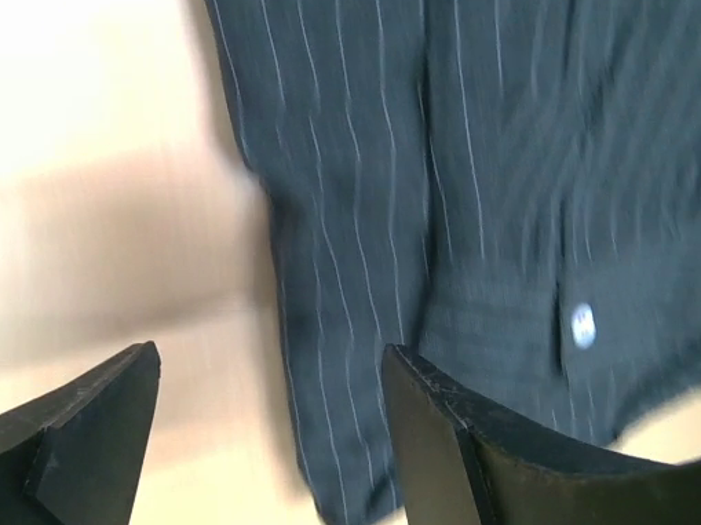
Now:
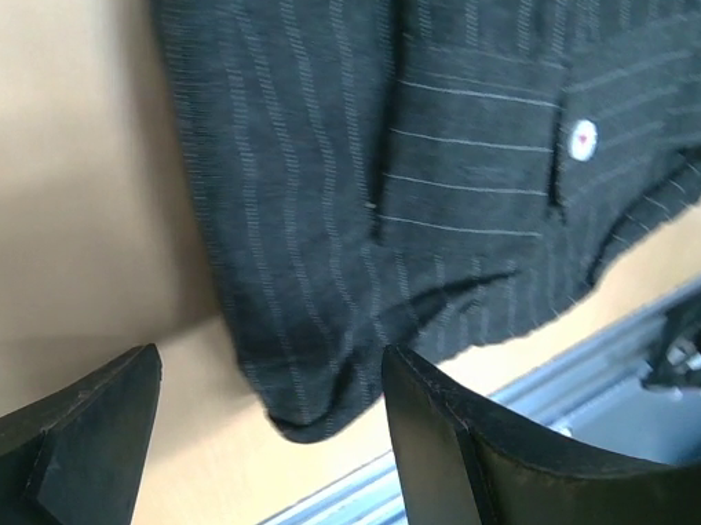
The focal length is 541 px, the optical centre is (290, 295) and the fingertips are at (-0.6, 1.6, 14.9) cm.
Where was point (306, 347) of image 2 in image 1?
[349, 454]
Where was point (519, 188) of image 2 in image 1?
[522, 365]
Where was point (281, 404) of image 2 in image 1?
[328, 501]
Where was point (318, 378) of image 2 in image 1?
[358, 480]
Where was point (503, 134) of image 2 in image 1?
[507, 325]
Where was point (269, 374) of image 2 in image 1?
[319, 475]
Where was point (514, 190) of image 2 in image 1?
[517, 367]
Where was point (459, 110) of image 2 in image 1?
[472, 309]
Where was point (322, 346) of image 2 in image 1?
[363, 455]
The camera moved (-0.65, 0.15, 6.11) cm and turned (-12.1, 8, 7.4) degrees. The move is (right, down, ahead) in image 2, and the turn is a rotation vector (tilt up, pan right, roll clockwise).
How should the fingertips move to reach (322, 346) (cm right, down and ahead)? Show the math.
In image 1: (363, 455)
Lens distortion: small
With the camera's turn undone = (363, 455) rotated by (12.1, -8, -7.4) degrees = (298, 330)
Disparity in x = 298 - 322 = -24 px
Pixels from centre = 298 - 290 = 8 px
Depth = (focal length × move right - pixels from centre × move ahead) / disparity = (541 × (-0.65) - 8 × 6.11) / (-24) = (-351.65 - 48.88) / (-24) = -400.53 / (-24) = 16.7 cm
Right of the camera = (x - centre x) × depth / focal length = (322 - 290) × 16.7 / 541 = 1.0 cm
Down from the camera = (y - centre y) × depth / focal length = (346 - 295) × 16.7 / 541 = 1.6 cm
From the fingertips = (right, down, depth) - fingertips = (1.0, 1.6, 16.7) - (-0.6, 1.6, 14.9) = (1.6, 0.0, 1.8) cm
Would the fingertips close on that exact spot? maybe
